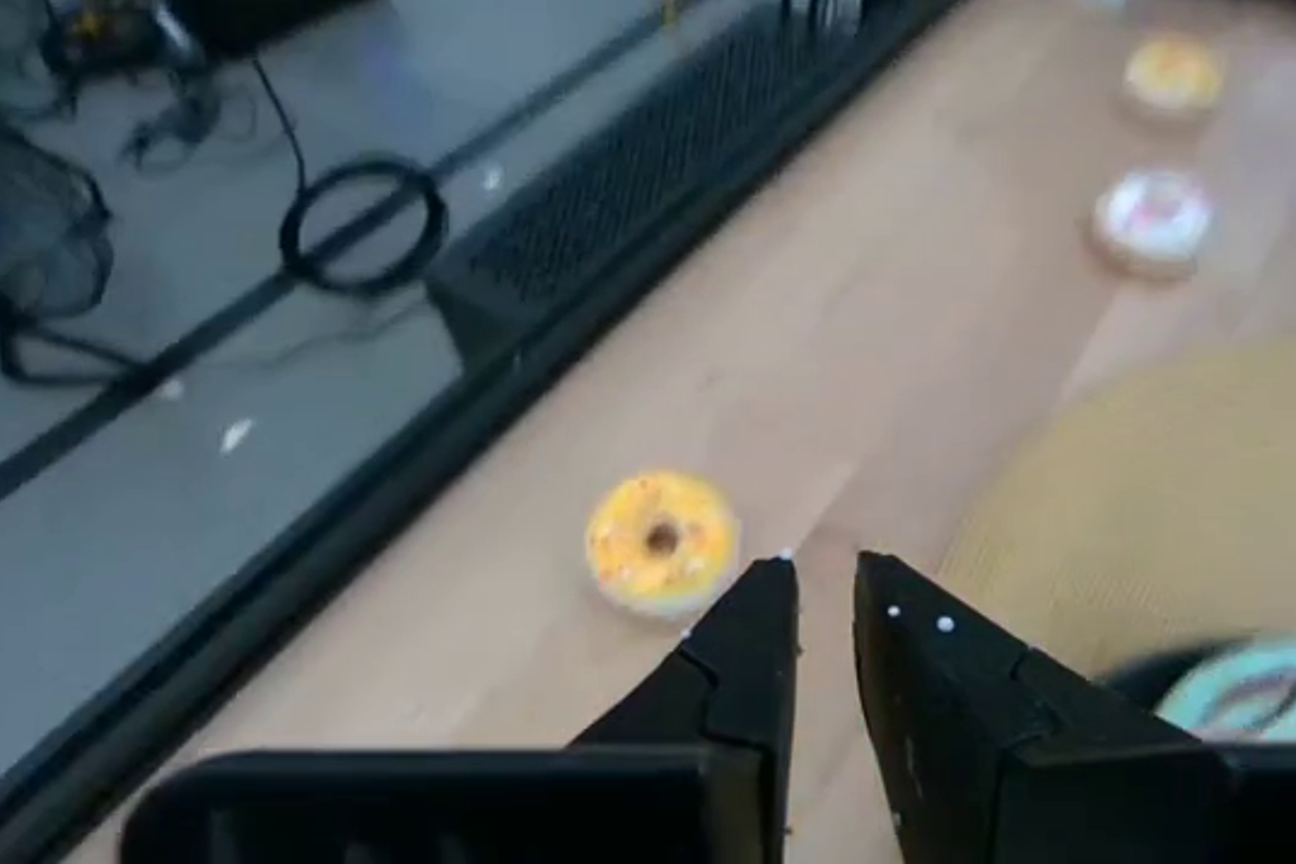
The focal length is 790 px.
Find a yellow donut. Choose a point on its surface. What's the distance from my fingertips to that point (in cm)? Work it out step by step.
Where the fingertips would meet: at (817, 574), depth ≈ 11.0 cm
Yellow donut: at (660, 536), depth ≈ 24.4 cm
Forward = object depth − fingertip depth = 24.4 − 11.0 = 13.4 cm
Right of the fingertips ≈ -3.7 cm
Down from the fingertips ≈ 1.2 cm
Straight-line distance = √(forward² + right² + down²) = √(13.4² + (-3.7)² + 1.2²) = 14.0 cm
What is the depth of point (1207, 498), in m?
0.27
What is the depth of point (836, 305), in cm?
32.1
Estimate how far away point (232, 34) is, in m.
1.97
